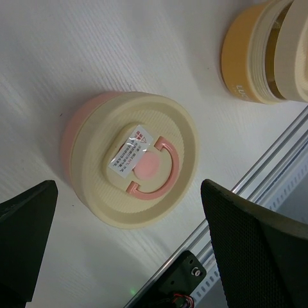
| fingertip distance (the pink box located at (132, 167)) | 5 cm |
